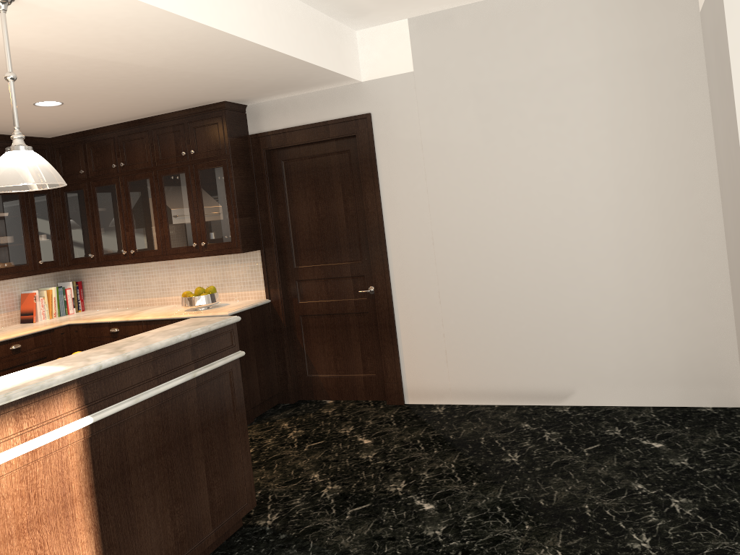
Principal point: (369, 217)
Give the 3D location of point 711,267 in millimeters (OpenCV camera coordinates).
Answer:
(2247, 333, 4198)

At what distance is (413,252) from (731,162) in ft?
7.50

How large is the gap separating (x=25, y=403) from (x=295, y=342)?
342 centimetres

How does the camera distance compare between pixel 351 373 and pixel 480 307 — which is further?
pixel 351 373

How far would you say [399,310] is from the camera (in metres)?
5.06

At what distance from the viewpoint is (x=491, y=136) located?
4.71 meters

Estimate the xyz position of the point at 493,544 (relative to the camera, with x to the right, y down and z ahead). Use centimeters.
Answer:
(56, 147, 287)

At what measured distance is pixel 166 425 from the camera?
2.80 m

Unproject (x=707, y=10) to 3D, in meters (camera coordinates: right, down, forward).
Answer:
(2.00, -1.22, 3.78)

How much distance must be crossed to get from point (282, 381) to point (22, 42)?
11.2 feet

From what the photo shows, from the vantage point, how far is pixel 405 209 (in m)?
5.00

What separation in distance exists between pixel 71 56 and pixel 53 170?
120cm

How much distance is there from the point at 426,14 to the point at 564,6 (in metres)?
1.01

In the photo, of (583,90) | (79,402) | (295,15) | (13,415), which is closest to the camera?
(13,415)

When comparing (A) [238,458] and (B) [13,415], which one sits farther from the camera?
(A) [238,458]

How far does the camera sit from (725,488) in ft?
10.3

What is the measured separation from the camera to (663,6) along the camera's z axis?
4.23 m

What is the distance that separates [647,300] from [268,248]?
9.87ft

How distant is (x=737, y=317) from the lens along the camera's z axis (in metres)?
4.01

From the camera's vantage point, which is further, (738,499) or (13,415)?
(738,499)

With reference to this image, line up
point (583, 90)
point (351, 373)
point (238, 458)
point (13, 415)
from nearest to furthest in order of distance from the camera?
point (13, 415)
point (238, 458)
point (583, 90)
point (351, 373)

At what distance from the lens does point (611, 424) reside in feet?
13.6

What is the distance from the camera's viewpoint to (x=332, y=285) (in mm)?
5385
